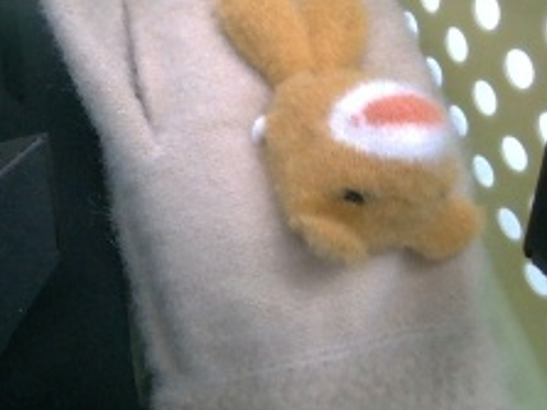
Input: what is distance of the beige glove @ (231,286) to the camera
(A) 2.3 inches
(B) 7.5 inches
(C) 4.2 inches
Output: (C) 4.2 inches
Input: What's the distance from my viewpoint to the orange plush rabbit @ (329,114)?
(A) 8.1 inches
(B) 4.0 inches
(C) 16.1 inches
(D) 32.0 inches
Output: (B) 4.0 inches
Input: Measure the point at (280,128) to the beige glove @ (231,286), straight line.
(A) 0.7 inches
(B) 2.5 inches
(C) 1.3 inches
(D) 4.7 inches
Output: (C) 1.3 inches
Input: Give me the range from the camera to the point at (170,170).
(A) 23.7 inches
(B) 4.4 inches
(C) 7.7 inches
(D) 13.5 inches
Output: (B) 4.4 inches
